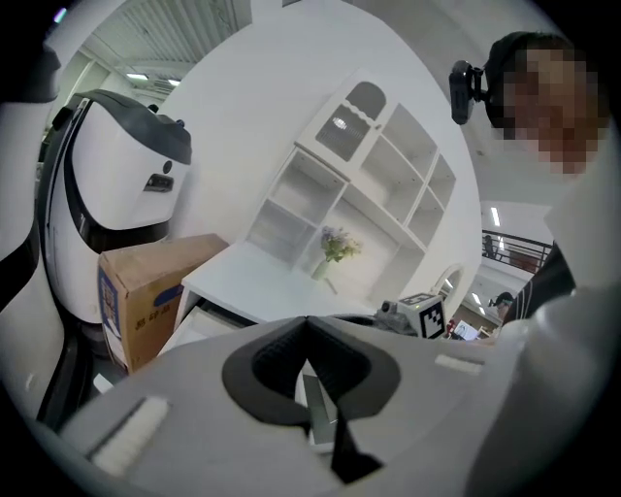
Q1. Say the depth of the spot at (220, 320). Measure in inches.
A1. It's about 14.0 inches away.

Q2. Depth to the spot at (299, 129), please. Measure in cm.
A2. Looks like 74.8 centimeters.

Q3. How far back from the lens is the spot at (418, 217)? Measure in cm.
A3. The depth is 95.9 centimeters.

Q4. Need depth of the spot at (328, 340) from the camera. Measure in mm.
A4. About 80 millimeters from the camera.

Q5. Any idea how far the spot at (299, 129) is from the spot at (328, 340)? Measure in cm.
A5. I'd say 102.2 centimeters.

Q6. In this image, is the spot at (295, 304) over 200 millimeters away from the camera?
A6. Yes.

